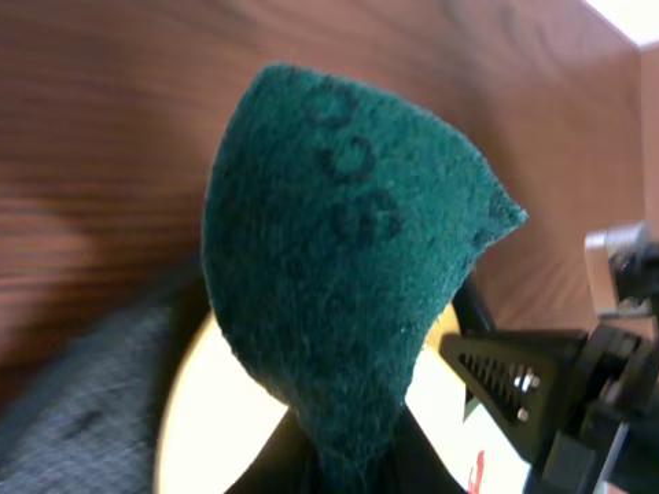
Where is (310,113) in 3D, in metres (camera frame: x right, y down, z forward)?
(-0.003, -0.021, 0.071)

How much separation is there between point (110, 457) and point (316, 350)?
0.140 meters

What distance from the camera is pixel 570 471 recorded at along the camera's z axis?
182mm

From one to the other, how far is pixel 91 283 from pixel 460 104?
0.887 feet

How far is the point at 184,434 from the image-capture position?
0.594 feet

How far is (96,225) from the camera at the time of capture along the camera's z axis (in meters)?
0.165

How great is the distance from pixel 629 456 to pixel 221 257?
0.200 m

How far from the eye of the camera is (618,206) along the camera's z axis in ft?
1.898

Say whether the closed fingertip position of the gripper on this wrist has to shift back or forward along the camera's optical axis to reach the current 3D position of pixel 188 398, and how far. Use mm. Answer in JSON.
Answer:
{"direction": "forward", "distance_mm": 87}

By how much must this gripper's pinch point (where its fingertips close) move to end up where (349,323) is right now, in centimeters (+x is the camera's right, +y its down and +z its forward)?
(0.0, -2.3, -3.0)

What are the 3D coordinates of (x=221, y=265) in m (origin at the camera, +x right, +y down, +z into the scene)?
(-0.017, 0.003, 0.072)

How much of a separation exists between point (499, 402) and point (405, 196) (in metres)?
0.205

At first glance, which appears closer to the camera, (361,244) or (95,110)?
(361,244)

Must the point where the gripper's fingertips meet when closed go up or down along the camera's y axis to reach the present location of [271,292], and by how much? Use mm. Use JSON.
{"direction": "up", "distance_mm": 27}

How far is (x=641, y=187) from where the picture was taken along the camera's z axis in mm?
660

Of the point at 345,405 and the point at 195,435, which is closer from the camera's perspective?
the point at 345,405

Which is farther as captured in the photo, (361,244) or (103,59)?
(103,59)

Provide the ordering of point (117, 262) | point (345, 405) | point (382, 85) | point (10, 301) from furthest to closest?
point (382, 85) > point (117, 262) > point (10, 301) > point (345, 405)

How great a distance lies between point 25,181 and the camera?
0.151 meters

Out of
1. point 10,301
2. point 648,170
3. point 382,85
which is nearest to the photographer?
point 10,301

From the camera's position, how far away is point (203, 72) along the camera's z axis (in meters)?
0.193

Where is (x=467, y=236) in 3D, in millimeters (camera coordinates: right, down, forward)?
(23, -2, 74)

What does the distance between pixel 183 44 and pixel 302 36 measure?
0.220ft

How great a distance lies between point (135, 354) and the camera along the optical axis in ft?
0.557

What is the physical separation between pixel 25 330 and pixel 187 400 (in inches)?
2.49

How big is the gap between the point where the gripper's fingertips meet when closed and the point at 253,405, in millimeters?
121

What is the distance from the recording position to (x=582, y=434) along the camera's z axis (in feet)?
0.604
